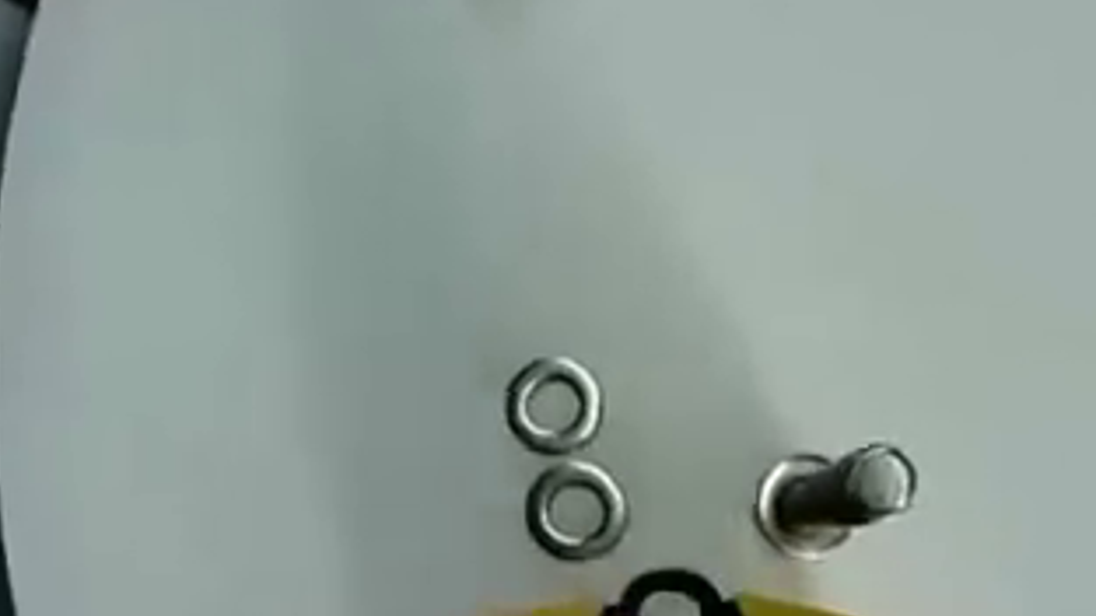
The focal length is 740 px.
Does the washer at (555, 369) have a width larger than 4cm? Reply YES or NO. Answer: NO
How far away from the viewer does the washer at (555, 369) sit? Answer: 14.7cm from the camera.
